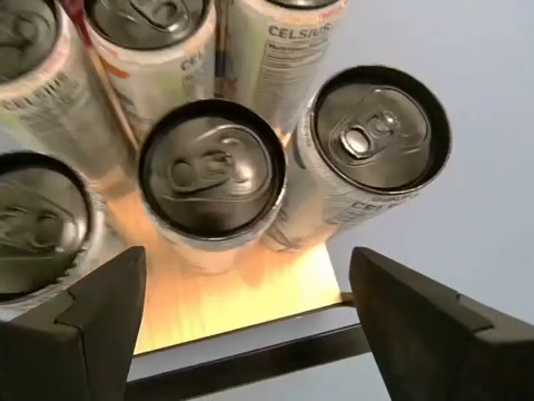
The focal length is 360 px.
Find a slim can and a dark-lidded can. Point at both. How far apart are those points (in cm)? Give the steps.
Slim can: at (151, 33), depth: about 14.6 cm
Dark-lidded can: at (368, 148), depth: about 13.4 cm
Gap in the image plane: about 9.6 cm
Depth gap = 14.6 - 13.4 = 1.2 cm
Distance = sqrt(gap in the image plane^2 + depth gap^2) = sqrt(9.6^2 + 1.2^2) = 9.7 cm
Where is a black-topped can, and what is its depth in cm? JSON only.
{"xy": [20, 230], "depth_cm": 12.2}
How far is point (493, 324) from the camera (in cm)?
6.3
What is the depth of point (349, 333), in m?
0.136
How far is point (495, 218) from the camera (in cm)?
34.2
